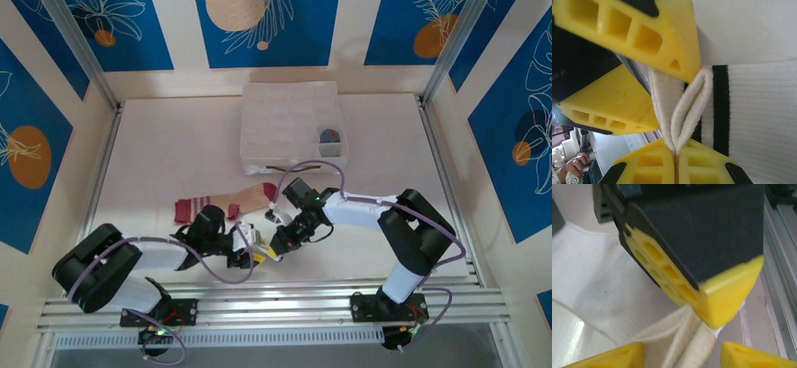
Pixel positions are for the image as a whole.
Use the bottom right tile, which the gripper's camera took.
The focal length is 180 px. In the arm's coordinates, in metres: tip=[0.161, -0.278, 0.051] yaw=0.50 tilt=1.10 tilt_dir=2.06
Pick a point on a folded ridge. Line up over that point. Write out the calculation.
Folded ridge: at (686, 349)
Going straight down, the gripper lands at: (682, 351)
Error right in the image ≈ 0.002 m
Error up in the image ≈ -0.003 m
Image right, in the arm's axes = (cos(yaw), sin(yaw)) = (cos(0.50), sin(0.50)) = (0.878, 0.479)
Image up, in the arm's axes = (-sin(yaw), cos(yaw)) = (-0.479, 0.878)
Move = error right × image right + error up × image up = 0.002 × (0.878, 0.479) + (-0.003) × (-0.479, 0.878) = (0.003, -0.002) m
New position = tip + move = (0.161, -0.278) + (0.003, -0.002) = (0.164, -0.280) m
Distance to move = √(0.003² + (-0.002)²) = 0.004 m
Lined up before the move (within 0.02 m)? 0.004 < 0.02, so yes
